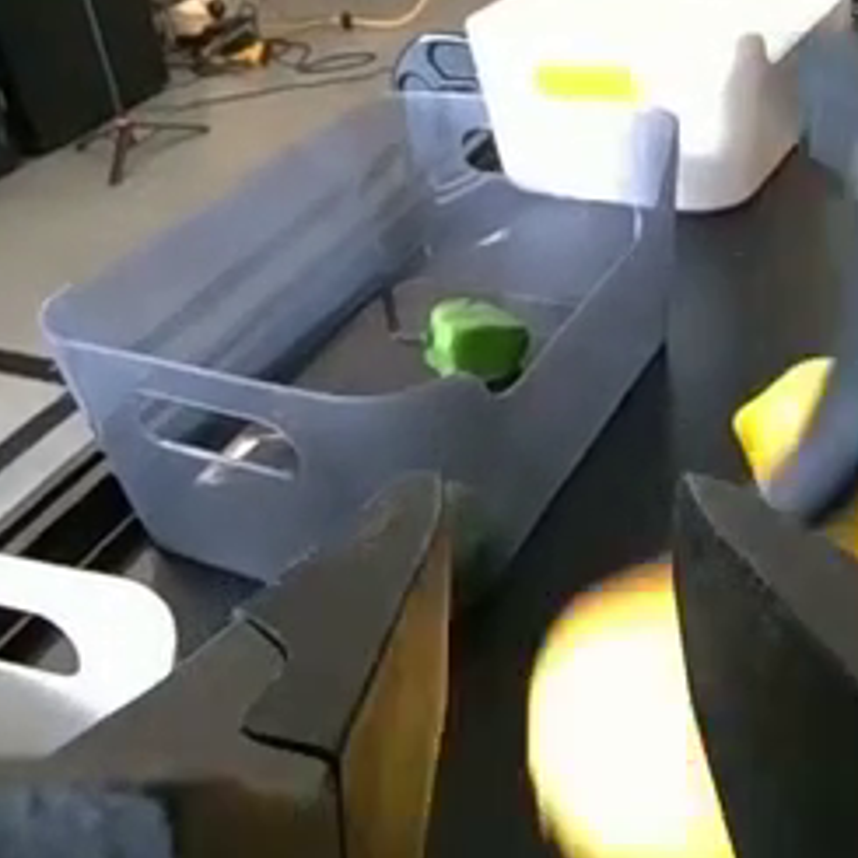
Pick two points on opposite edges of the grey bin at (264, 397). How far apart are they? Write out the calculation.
Real span ≈ 19.7 cm
Opposite edges: (43, 321), (655, 353)
Span in the image = √((655 − 43)² + (353 − 321)²) = 613 px
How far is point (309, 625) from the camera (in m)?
0.072
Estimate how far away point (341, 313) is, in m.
0.456
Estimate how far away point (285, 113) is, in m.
3.339
